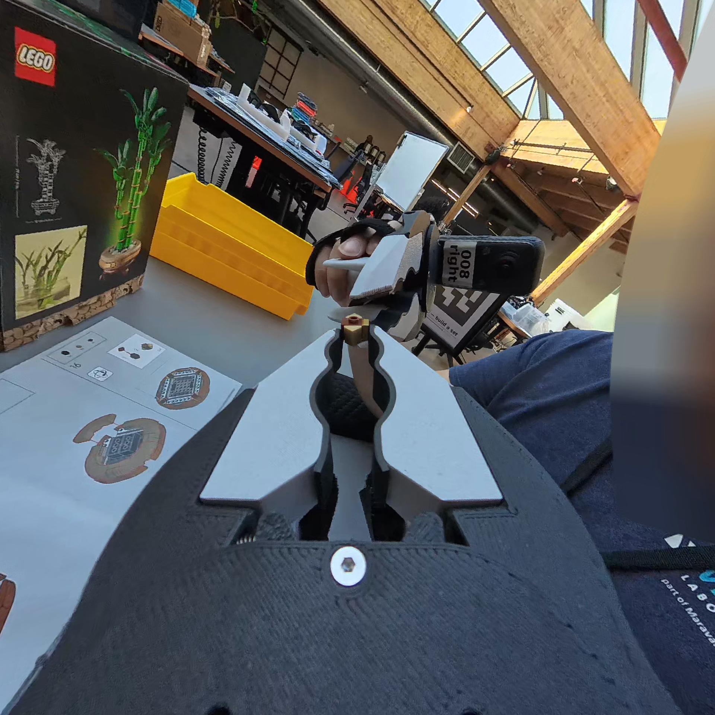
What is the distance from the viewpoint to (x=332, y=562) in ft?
0.168

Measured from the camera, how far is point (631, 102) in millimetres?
3781

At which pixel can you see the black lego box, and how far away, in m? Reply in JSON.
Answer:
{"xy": [70, 174], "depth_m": 0.241}

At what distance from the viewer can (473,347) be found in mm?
2720

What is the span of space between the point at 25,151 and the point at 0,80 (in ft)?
0.137

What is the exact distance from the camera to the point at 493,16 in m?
3.268

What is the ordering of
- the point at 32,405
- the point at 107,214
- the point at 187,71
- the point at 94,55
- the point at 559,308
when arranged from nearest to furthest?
the point at 94,55 < the point at 32,405 < the point at 107,214 < the point at 559,308 < the point at 187,71

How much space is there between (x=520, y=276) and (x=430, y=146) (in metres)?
3.202

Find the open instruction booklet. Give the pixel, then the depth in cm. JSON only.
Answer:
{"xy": [97, 406], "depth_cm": 28.7}

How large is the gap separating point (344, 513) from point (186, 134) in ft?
16.435

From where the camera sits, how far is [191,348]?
1.335 feet

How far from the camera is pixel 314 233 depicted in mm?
3656

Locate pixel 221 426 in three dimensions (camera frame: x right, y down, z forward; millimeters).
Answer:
(-37, 19, 82)

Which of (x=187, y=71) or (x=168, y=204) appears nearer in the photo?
(x=168, y=204)

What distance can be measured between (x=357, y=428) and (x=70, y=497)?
317 mm

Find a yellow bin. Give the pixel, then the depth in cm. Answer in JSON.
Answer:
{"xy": [232, 240], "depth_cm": 48.9}

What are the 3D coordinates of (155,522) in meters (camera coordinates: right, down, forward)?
(-0.041, 0.033, 0.060)

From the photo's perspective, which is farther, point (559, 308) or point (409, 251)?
point (559, 308)

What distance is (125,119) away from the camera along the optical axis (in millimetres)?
262

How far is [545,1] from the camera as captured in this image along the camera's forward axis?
3169 mm
